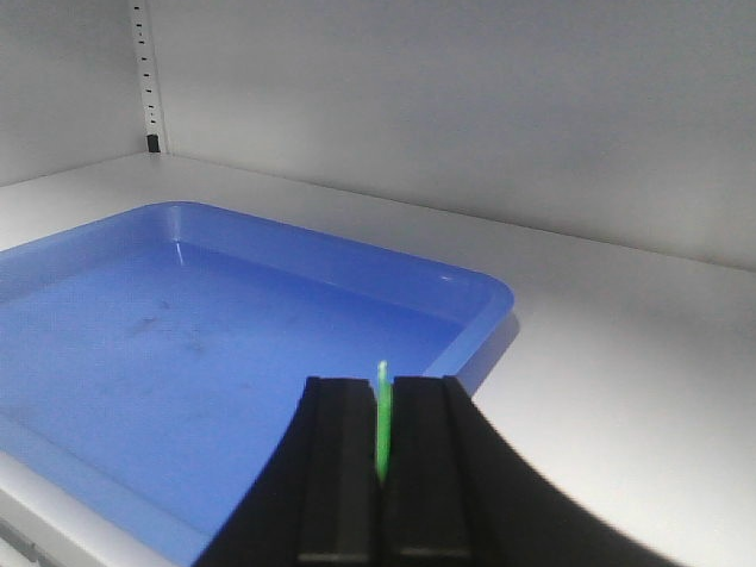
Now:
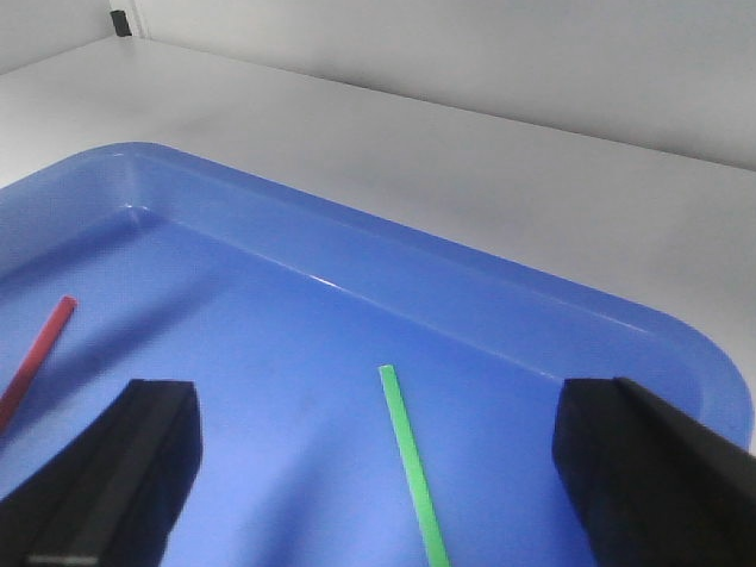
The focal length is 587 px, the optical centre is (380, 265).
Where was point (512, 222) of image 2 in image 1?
[418, 253]
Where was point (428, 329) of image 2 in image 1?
[359, 295]
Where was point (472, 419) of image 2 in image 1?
[380, 328]
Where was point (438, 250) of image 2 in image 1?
[366, 250]
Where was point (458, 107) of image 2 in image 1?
[392, 198]
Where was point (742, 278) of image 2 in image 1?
[546, 278]
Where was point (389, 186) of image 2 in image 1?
[343, 235]
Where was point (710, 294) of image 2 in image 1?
[525, 284]
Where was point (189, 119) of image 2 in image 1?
[207, 200]
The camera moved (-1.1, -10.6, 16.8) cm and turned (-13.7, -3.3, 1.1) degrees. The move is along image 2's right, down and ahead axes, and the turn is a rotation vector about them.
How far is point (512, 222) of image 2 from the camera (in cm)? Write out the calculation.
In image 1: (418, 253)
Lens distortion: small
Without the rotation = (418, 253) rotated by (13.7, 3.3, -1.1) degrees = (453, 108)
Shift in y = 108 - 222 = -114 px
Pixels from centre = 108 - 265 = -157 px
Depth = (focal length * move down - pixels from centre * move ahead) / shift = (587 * (-10.6) - (-157) * 16.8) / (-114) = (-6222.2 - (-2637.6)) / (-114) = -3584.6 / (-114) = 31.4 cm
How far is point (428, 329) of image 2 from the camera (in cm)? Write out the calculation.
In image 1: (359, 295)
Lens distortion: small
Without the rotation = (359, 295) rotated by (13.7, 3.3, -1.1) degrees = (392, 153)
Shift in y = 153 - 329 = -176 px
Pixels from centre = 153 - 265 = -112 px
Depth = (focal length * move down - pixels from centre * move ahead) / shift = (587 * (-10.6) - (-112) * 16.8) / (-176) = (-6222.2 - (-1881.6)) / (-176) = -4340.6 / (-176) = 24.7 cm
